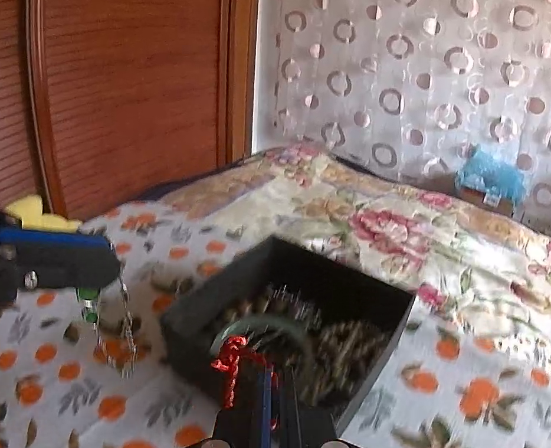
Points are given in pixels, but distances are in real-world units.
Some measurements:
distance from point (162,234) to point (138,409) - 0.233 meters
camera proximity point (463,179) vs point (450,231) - point (450,231)
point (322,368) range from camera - 0.227 meters
